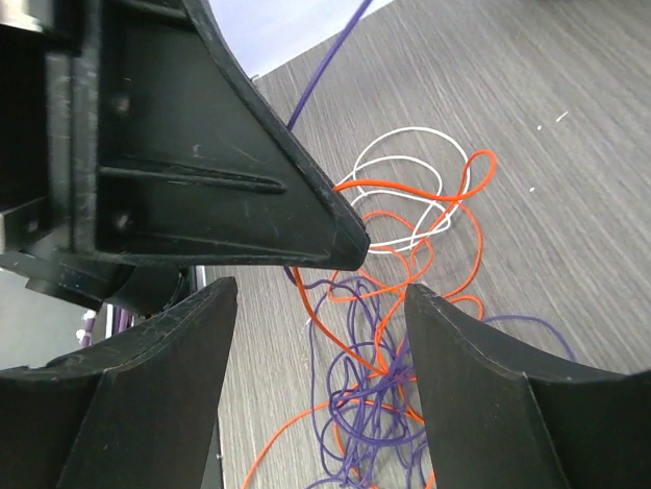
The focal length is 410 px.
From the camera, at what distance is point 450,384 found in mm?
96

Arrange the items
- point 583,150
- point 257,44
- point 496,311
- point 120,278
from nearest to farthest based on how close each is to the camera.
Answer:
point 496,311
point 583,150
point 120,278
point 257,44

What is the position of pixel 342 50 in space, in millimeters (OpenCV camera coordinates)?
(19, -216, 453)

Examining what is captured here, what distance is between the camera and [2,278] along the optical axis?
21.35 inches

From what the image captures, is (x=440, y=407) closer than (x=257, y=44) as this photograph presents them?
Yes

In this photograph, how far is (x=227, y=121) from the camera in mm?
111

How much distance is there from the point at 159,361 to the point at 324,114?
373 millimetres

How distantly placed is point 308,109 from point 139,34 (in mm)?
346

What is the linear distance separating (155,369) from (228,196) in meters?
0.054

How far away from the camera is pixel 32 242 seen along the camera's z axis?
9.5 cm

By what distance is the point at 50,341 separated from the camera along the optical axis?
1.473 feet

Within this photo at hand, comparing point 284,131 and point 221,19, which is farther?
point 221,19

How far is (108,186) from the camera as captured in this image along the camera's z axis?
0.104 metres

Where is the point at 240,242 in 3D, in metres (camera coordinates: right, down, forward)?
(-0.026, -0.001, 0.124)

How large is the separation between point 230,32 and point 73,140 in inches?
19.20

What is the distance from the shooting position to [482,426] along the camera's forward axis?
3.04 inches

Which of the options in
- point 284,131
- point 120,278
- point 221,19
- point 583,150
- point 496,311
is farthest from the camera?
point 221,19

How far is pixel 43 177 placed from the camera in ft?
0.326

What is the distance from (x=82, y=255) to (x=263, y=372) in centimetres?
23.9

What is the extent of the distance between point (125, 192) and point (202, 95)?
0.112 ft

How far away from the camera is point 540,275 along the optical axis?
0.267 meters

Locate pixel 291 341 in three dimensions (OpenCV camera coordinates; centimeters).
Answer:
(-2.7, 7.7, 32.4)

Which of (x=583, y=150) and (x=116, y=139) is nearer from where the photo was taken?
(x=116, y=139)
